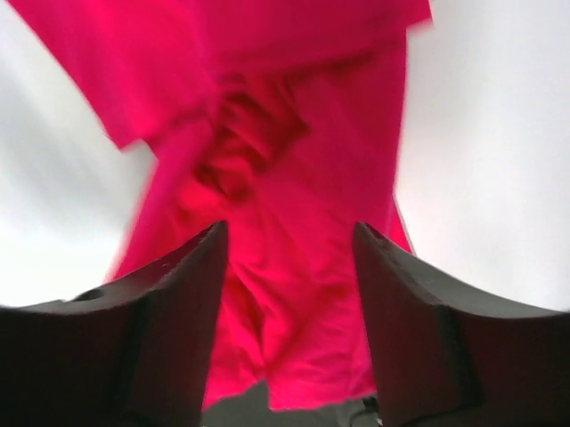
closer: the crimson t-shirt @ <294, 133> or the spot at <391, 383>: spot at <391, 383>
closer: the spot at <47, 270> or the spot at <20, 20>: spot at <20, 20>
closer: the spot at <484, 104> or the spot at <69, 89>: spot at <484, 104>
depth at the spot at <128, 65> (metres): 0.21
